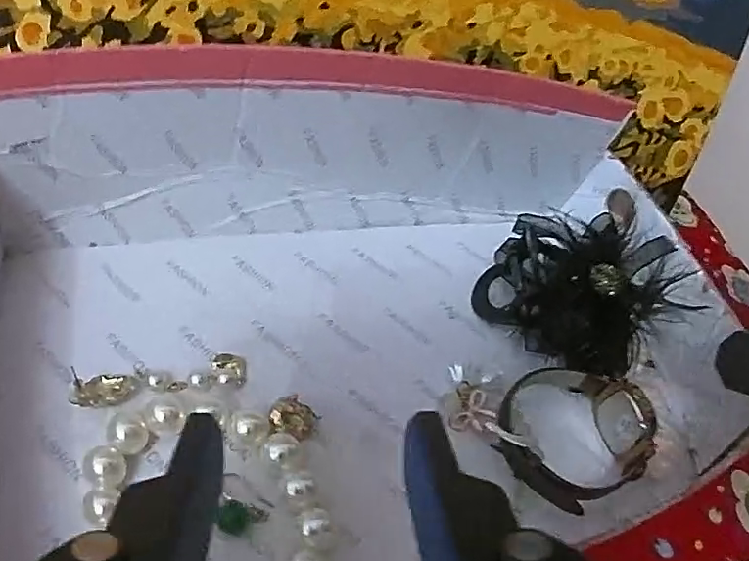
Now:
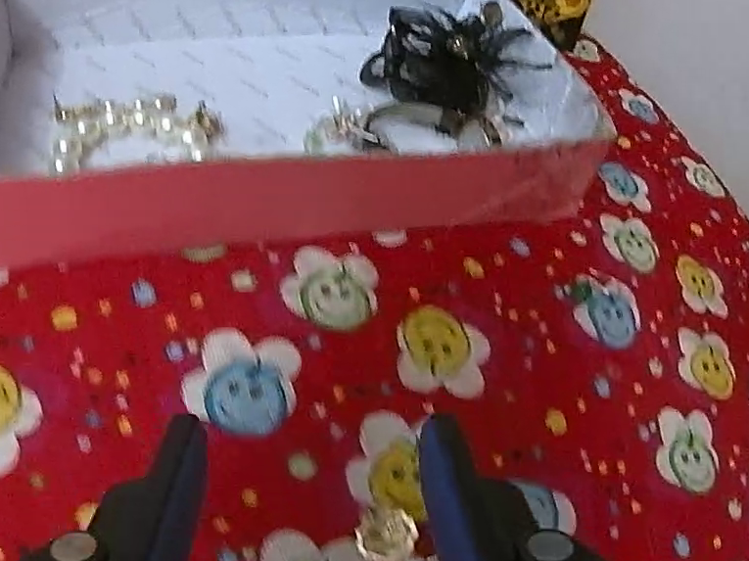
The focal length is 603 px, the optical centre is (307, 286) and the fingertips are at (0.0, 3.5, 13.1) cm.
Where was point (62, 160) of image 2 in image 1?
[99, 490]
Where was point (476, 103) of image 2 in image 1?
[624, 363]
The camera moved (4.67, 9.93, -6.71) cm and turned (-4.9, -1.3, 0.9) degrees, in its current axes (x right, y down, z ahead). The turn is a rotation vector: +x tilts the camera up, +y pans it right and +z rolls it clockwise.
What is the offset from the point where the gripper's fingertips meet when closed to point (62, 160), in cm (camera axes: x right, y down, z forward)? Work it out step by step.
In image 1: (99, 490)
Lens distortion: too large to triangulate
Depth ≈ 23.5 cm
Right of the camera ≈ -10.4 cm
Down from the camera ≈ -5.3 cm
From the fingertips = (right, down, depth) - fingertips = (-10.4, -5.3, 23.5) - (0.0, 3.5, 13.1) = (-10.4, -8.8, 10.4) cm
Would the fingertips close on that exact spot? no
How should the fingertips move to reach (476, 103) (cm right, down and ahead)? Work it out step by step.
In image 1: (624, 363)
Lens distortion: too large to triangulate
Depth ≈ 28.2 cm
Right of the camera ≈ 8.4 cm
Down from the camera ≈ -9.1 cm
From the fingertips = (right, down, depth) - fingertips = (8.4, -9.1, 28.2) - (0.0, 3.5, 13.1) = (8.4, -12.6, 15.1) cm
Would the fingertips close on that exact spot? no
